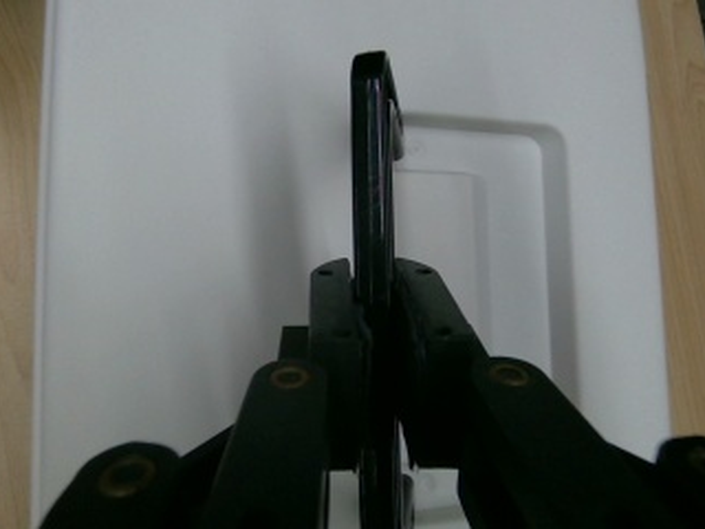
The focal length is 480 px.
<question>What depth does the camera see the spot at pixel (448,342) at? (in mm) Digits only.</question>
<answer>72</answer>
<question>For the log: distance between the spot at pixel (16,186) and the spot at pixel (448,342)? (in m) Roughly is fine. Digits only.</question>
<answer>0.25</answer>
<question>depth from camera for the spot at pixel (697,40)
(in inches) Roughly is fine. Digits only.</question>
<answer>14</answer>
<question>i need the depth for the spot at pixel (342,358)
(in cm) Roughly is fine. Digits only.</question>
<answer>7</answer>
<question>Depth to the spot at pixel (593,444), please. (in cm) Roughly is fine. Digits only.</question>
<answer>6</answer>
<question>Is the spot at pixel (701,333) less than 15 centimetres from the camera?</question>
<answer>no</answer>
